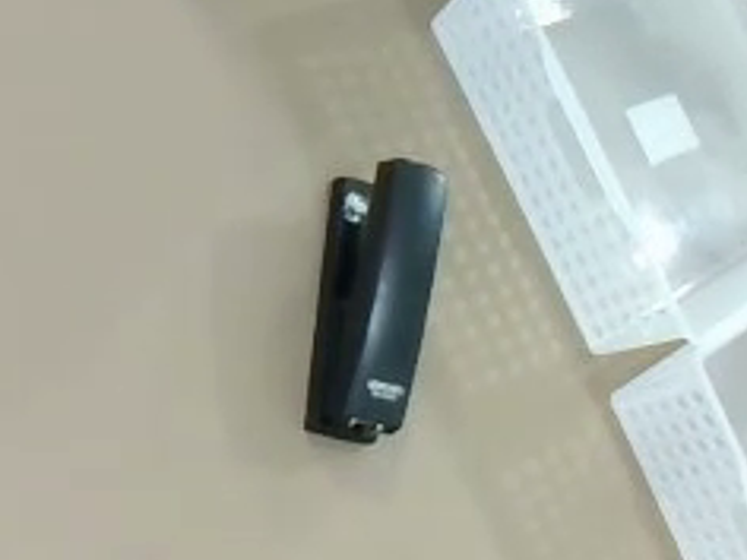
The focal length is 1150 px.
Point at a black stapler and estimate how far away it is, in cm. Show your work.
Position in the image: (375, 295)
Edges: (361, 440), (391, 160)
Apparent size = sqrt((391 - 361)**2 + (440 - 160)**2) = 282 px
True size ~ 11.6 cm
Depth = focal length * true size / apparent size = 1150 * 11.6 / 282 = 47.3 cm
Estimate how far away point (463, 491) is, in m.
0.509
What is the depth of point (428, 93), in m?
0.569
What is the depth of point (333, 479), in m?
0.478
